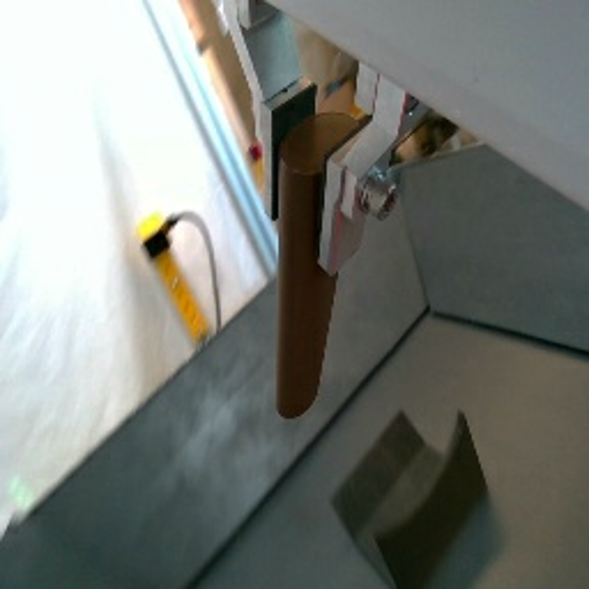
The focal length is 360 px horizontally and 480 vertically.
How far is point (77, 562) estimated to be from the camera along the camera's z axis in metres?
0.463

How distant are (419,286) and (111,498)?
54.6 cm

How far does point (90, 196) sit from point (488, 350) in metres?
0.632

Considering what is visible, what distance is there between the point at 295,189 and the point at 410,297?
0.540 metres

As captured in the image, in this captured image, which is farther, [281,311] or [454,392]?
[454,392]

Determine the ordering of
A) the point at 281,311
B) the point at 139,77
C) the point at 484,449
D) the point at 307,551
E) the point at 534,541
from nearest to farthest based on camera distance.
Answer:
the point at 281,311 → the point at 534,541 → the point at 484,449 → the point at 307,551 → the point at 139,77

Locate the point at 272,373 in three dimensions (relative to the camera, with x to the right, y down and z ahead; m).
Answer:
(-0.024, 0.091, 0.572)

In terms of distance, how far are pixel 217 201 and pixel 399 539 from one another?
0.514m

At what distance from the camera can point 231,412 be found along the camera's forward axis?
0.550m

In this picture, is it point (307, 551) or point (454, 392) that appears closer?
point (307, 551)

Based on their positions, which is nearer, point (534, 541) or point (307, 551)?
point (534, 541)

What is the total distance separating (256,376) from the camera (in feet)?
1.877

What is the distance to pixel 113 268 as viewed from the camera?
61.3 centimetres

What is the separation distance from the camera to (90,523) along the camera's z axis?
49.7cm

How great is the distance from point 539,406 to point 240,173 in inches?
20.57

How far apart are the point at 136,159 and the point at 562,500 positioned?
65.9cm

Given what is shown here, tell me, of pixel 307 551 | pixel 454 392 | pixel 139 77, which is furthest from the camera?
pixel 139 77

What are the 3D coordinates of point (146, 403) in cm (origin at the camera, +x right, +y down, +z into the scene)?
(-22.2, 12.6, 56.4)

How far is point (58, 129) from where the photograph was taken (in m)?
0.574

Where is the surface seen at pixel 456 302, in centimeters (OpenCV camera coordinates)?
(26.2, 0.6, 55.7)

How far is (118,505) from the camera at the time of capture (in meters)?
0.505

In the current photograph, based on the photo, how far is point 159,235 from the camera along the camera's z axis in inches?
22.62

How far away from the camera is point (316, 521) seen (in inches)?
17.28
